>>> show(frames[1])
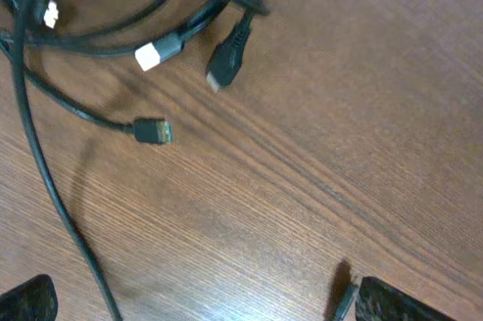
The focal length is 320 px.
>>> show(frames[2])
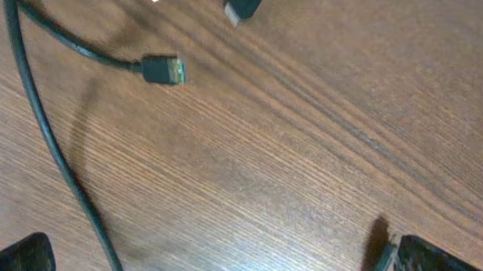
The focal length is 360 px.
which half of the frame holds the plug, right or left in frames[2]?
left

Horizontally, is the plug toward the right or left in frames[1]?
left

